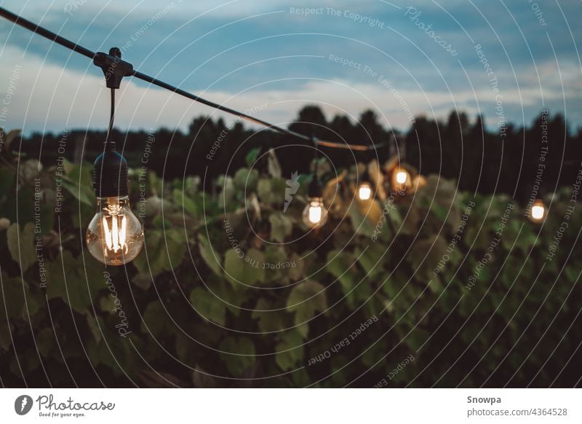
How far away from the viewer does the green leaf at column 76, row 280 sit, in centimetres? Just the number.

96.5

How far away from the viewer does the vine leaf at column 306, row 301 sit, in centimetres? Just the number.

111.9

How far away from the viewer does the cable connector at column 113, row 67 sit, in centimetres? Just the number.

74.2

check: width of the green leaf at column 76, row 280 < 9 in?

Yes.

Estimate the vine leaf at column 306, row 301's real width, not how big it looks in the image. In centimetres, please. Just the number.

8.5

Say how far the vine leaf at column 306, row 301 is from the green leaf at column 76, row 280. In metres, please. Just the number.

0.404

